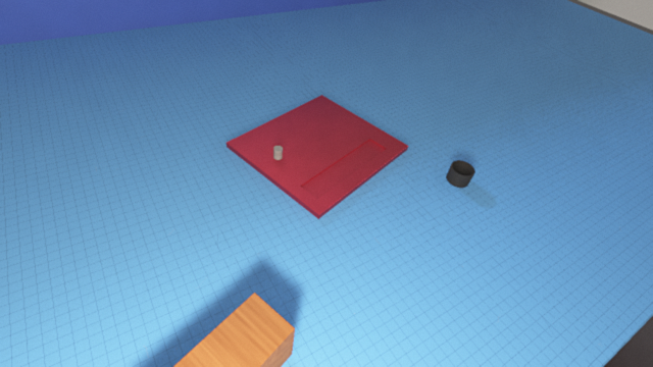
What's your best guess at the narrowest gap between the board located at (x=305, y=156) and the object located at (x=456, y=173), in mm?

74 mm

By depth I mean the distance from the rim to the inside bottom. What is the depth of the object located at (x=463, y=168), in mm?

20 mm

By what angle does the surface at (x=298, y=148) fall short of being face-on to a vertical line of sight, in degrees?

0 degrees

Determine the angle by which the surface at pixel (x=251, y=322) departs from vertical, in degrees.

90 degrees

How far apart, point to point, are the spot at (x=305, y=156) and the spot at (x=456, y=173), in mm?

220 mm

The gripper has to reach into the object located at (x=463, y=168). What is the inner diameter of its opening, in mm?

33 mm

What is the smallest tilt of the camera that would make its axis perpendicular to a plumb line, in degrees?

45 degrees

